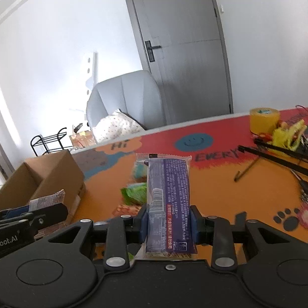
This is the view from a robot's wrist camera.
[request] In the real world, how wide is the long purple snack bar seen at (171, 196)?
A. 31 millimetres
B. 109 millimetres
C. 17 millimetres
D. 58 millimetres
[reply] A
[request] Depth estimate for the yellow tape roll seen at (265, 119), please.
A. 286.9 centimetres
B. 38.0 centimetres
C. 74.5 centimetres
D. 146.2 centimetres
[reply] B
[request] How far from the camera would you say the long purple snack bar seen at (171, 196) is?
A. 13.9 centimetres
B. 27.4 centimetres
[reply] A
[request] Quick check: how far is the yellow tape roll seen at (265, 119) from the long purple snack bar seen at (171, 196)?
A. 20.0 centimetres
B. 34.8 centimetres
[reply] B
